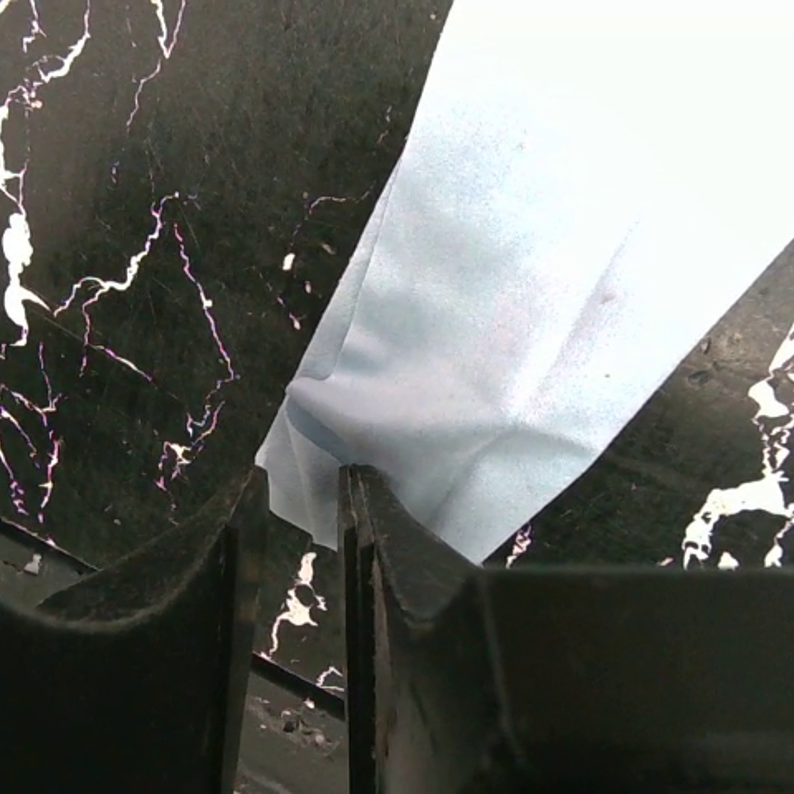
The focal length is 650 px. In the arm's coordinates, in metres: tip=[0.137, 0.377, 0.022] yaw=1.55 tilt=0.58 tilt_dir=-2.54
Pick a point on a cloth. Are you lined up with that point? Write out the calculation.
Cloth: at (612, 161)
Where the gripper would land: (309, 467)
Gap right in the picture ~ 0.056 m
Gap up in the picture ~ 0.069 m
Picture right, in the arm's axes = (cos(yaw), sin(yaw)) = (cos(1.55), sin(1.55)) = (0.021, 1.000)
Picture up, in the arm's axes = (-sin(yaw), cos(yaw)) = (-1.000, 0.021)
Move = gap right * picture right + gap up * picture up = 0.056 * (0.021, 1.000) + 0.069 * (-1.000, 0.021) = (-0.068, 0.057) m
Goal = tip + move = (0.137, 0.377) + (-0.068, 0.057) = (0.069, 0.434) m
Distance to move = sqrt((-0.068)**2 + 0.057**2) = 0.089 m
Lined up (within 0.02 m)? 0.089 >= 0.02, so no
